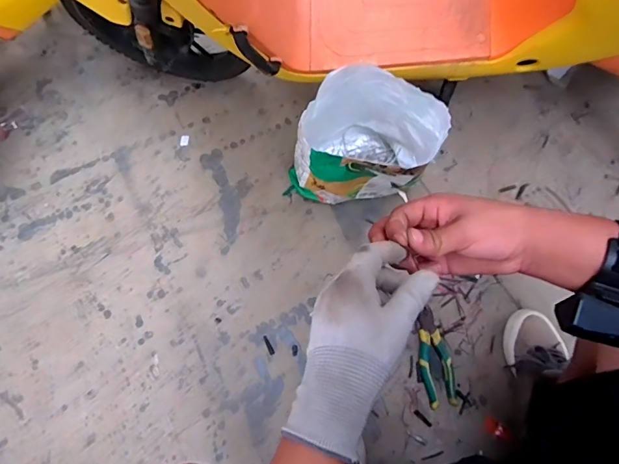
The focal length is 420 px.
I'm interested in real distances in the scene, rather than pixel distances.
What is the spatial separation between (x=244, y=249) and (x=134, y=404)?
35.4cm

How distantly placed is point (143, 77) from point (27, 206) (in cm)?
40.4

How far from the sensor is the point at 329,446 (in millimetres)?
279

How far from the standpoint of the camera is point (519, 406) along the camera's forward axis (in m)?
0.78

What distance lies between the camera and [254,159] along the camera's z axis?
977mm

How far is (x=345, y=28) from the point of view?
78.6 cm

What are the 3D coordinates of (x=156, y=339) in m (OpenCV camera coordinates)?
(-0.298, 0.209, 0.827)

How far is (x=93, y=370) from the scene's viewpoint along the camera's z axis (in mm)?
808

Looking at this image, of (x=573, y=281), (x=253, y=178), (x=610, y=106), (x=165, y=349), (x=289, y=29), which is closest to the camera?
(x=573, y=281)

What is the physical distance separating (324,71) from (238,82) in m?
0.35

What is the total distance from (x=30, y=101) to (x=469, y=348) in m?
1.13

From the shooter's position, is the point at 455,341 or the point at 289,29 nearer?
the point at 289,29

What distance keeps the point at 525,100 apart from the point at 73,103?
108.9 centimetres

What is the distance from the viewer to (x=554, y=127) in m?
1.01

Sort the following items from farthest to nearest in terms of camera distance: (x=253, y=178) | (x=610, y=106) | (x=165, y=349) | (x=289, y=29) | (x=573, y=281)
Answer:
(x=610, y=106)
(x=253, y=178)
(x=165, y=349)
(x=289, y=29)
(x=573, y=281)

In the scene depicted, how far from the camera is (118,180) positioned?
949mm

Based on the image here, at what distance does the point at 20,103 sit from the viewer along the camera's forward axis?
1016 millimetres

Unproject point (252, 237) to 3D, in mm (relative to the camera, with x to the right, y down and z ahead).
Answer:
(-120, 12, 900)

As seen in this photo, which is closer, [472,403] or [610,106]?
[472,403]

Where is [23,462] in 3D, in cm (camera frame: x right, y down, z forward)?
(-50.2, 40.5, 74.7)

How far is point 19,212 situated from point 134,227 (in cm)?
25.4

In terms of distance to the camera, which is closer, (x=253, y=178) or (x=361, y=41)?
(x=361, y=41)

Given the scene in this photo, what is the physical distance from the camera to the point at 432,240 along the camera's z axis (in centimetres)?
36.6
